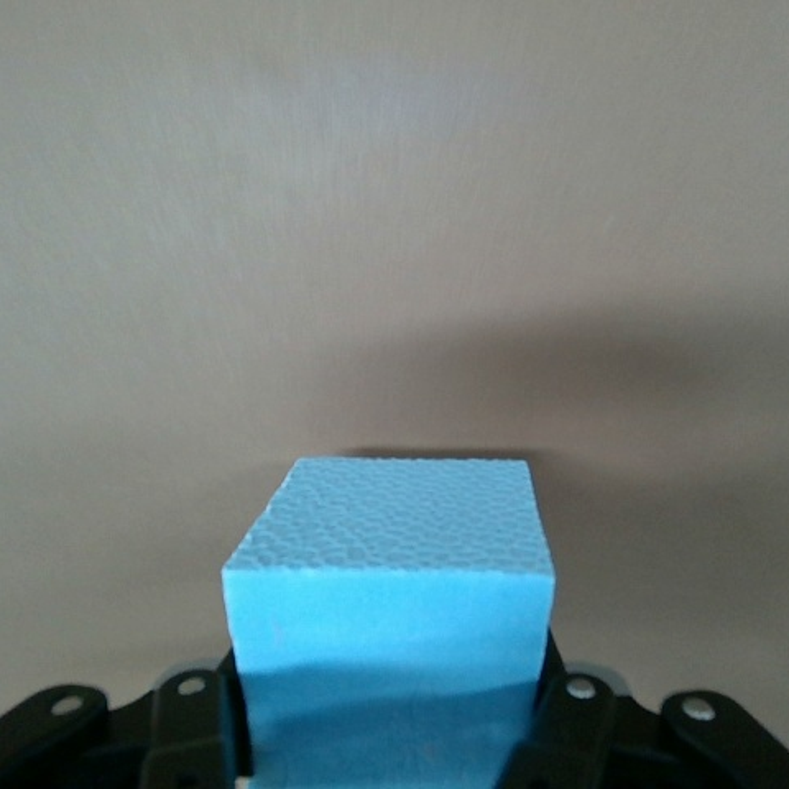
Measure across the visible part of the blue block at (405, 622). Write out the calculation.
Real size ≈ 5.7 cm
Edges: (229, 622), (548, 622)
Size in pixels = 548 - 229 = 319 px
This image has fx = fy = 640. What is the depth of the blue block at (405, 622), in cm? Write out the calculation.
Depth = focal length × real size / size in pixels = 640 × 5.7 / 319 = 11.4 cm
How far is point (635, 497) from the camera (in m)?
0.189
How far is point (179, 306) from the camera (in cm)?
18.4
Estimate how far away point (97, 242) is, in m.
0.182
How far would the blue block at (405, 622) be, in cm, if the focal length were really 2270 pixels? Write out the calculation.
Depth = focal length × real size / size in pixels = 2270 × 5.7 / 319 = 40.6 cm
